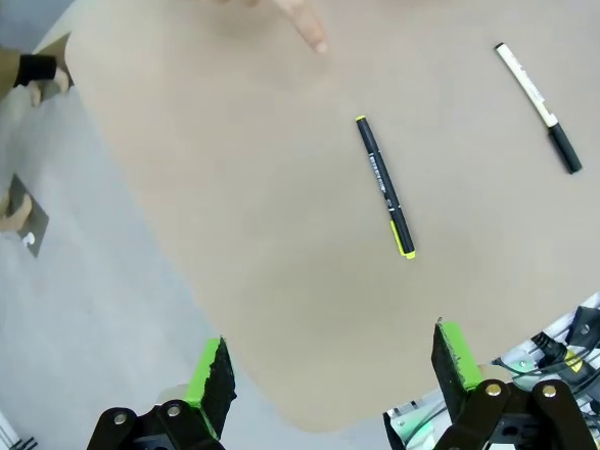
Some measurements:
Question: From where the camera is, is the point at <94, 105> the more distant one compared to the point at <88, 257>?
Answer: Nope.

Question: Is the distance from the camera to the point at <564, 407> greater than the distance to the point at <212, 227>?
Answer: Nope.

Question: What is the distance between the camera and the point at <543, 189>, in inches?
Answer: 11.5

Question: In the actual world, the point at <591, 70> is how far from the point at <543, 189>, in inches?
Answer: 5.4

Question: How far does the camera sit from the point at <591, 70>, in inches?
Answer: 10.2

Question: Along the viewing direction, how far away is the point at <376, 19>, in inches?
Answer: 11.8

